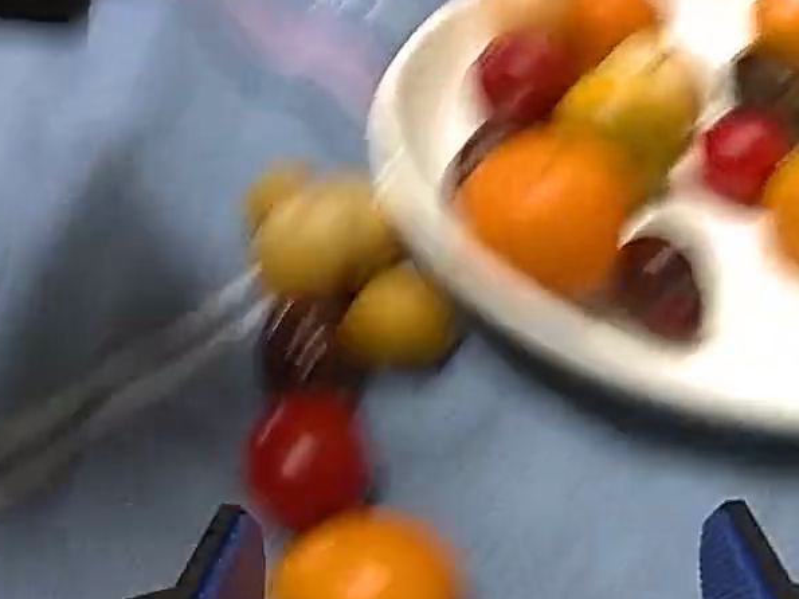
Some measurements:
If the dark brown fruit @ (658, 288) is handed over to where the small red tomato @ (308, 470) sits, which way does it travel in the image, right or left? Answer: left
Which way would you flick the dark brown fruit @ (658, 288), left or right from the camera's view, to widen its gap to the small red tomato @ (308, 470)? Answer: right
